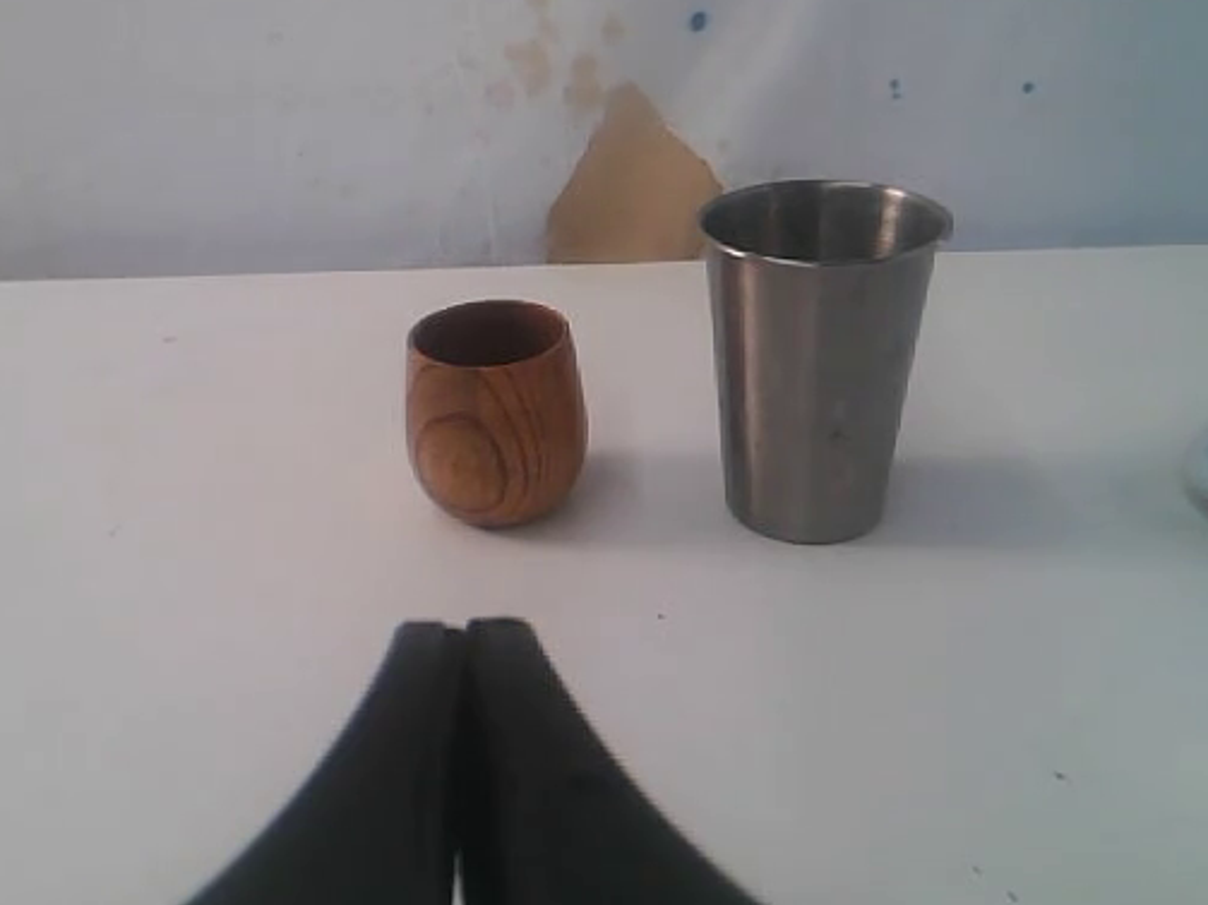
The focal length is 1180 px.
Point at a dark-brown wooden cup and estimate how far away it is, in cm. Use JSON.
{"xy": [495, 411], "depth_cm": 44.3}
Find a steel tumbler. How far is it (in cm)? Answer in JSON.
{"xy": [822, 358], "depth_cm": 40.8}
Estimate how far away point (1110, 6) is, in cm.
68.8
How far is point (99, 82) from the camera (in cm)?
77.0
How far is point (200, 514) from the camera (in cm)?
51.2
